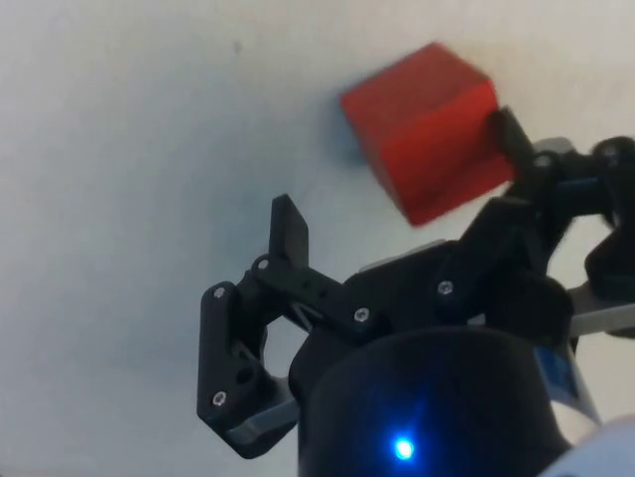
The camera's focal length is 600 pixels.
camera range to point [61, 430] ... 0.471 metres
camera range to the cube @ [424, 127] ... 0.217 metres
camera range to point [221, 213] ... 0.323 metres
camera range to point [617, 106] ... 0.287 metres
camera range to point [28, 112] ... 0.279 metres
camera range to point [13, 426] ... 0.464 metres
point [598, 326] depth (from camera) ... 0.149 metres
3D dist the cube @ [424, 127] to point [61, 430] ... 0.393 metres
